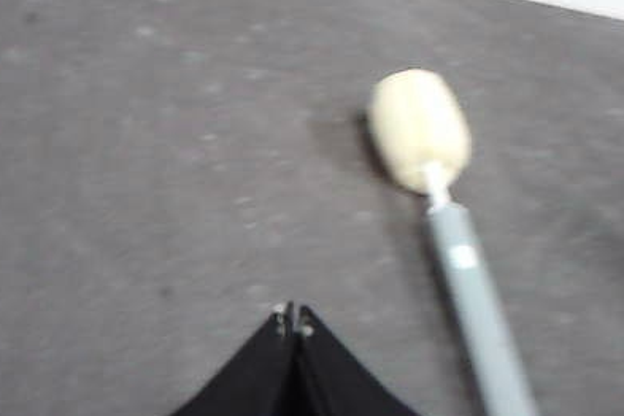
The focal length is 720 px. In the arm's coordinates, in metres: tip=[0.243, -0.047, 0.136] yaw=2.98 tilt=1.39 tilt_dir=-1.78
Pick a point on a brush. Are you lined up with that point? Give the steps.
Brush: at (453, 232)
Spot straight below the gripper: below the picture
Offset right in the picture: about 0.114 m
Offset up in the picture: about 0.209 m
Picture right, in the arm's axes = (cos(yaw), sin(yaw)) = (cos(2.98), sin(2.98)) = (-0.987, 0.161)
Picture up, in the arm's axes = (-sin(yaw), cos(yaw)) = (-0.161, -0.987)
Move = offset right * picture right + offset up * picture up = 0.114 * (-0.987, 0.161) + 0.209 * (-0.161, -0.987) = (-0.146, -0.188) m
New position = tip + move = (0.243, -0.047) + (-0.146, -0.188) = (0.097, -0.235) m
Distance to move = sqrt((-0.146)^2 + (-0.188)^2) = 0.238 m
Lined up (within 0.02 m)? 0.238 >= 0.02, so no
